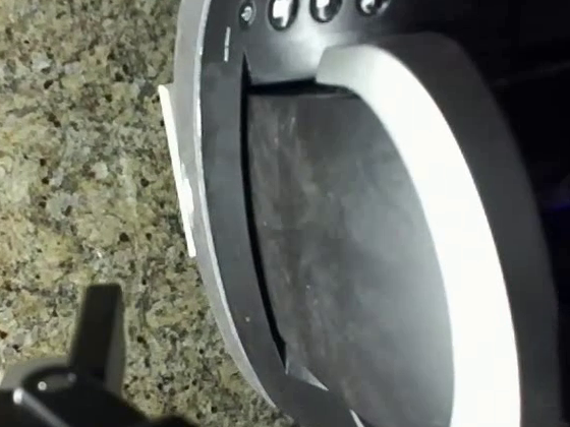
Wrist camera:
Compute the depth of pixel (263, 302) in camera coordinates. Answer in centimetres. That's 30.6cm.
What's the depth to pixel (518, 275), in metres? Somewhere near 0.160m.
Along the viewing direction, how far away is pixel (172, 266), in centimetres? 48.7cm or so.
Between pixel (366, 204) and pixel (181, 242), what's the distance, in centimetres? 28.7cm or so.
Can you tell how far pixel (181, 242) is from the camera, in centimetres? Estimated at 49.0cm.
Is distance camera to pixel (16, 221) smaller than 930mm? Yep
